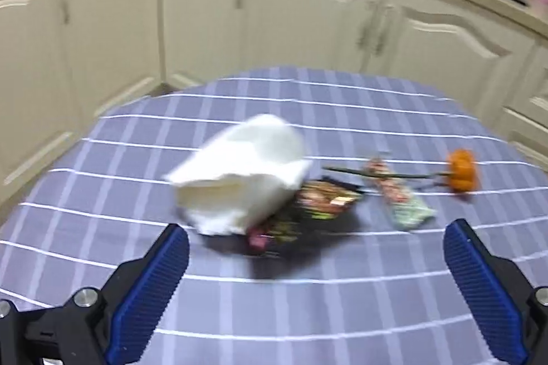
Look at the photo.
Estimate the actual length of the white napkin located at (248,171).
98 mm
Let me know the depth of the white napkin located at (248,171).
207 mm
